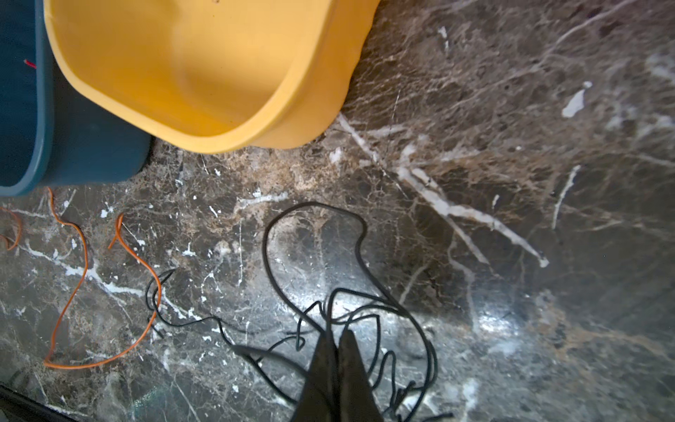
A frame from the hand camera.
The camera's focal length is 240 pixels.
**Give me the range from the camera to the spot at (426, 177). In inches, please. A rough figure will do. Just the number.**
5

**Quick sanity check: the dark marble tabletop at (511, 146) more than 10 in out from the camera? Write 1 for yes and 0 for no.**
0

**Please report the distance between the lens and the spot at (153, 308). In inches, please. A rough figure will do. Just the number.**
8

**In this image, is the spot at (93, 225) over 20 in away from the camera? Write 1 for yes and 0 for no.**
0

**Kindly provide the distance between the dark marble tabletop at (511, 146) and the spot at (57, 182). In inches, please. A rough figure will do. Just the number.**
10

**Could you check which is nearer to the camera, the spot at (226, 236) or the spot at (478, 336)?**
spot at (478, 336)

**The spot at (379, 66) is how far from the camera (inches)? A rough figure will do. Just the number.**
5

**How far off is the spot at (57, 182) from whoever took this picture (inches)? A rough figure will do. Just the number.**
6

